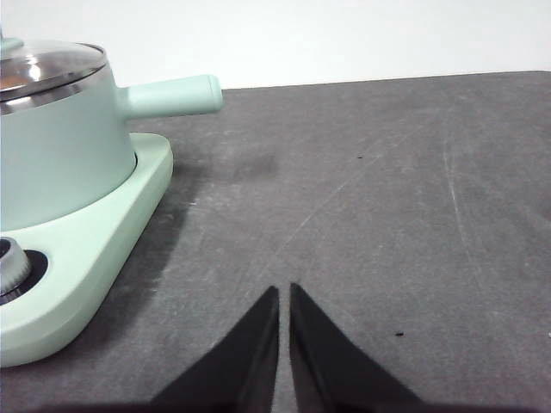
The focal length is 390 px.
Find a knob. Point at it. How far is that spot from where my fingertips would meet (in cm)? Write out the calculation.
Where the fingertips would meet: at (285, 298), depth ≈ 12.3 cm
Knob: at (14, 261), depth ≈ 22.3 cm
Ahead = object depth − fingertip depth = 22.3 − 12.3 = 10.0 cm
Right of the fingertips ≈ -15.4 cm
Down from the fingertips ≈ 0.3 cm
Straight-line distance = √(ahead² + right² + down²) = √(10.0² + (-15.4)² + 0.3²) = 18.4 cm
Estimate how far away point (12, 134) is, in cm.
24.3
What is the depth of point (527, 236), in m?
0.316
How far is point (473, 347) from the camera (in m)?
0.236
